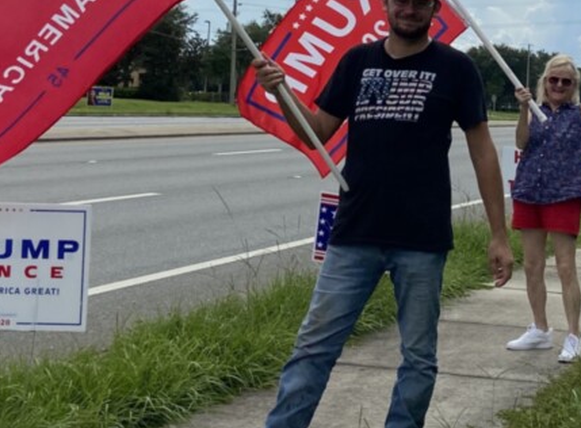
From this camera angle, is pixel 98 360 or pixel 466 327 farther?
pixel 466 327

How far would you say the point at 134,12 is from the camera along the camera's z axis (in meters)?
4.94

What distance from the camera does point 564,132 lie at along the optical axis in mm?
7546

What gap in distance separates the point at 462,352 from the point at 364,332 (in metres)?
0.63

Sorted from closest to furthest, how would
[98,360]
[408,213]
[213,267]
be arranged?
[408,213] → [98,360] → [213,267]

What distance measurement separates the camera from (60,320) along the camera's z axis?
17.5ft

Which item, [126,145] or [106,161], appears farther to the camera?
[126,145]

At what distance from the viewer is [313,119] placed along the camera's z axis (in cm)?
505

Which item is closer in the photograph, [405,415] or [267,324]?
[405,415]

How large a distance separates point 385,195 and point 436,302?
41 centimetres

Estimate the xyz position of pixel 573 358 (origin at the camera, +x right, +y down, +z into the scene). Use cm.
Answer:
(147, 75, 715)

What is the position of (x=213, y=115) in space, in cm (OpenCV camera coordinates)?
(-320, -407, 5659)

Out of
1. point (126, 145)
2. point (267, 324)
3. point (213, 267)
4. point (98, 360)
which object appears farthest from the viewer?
point (126, 145)

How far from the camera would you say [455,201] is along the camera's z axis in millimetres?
18515

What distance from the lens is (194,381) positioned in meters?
6.19

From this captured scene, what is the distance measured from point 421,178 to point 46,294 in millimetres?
1601

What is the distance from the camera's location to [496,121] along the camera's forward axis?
75.6 metres

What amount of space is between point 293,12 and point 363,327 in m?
1.91

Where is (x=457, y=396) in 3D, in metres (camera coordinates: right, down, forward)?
(0.78, 0.85, 6.43)

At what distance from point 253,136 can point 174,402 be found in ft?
105

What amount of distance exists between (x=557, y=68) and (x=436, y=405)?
7.83ft

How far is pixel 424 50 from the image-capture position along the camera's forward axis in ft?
15.7

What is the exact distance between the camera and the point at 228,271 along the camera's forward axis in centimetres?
1090
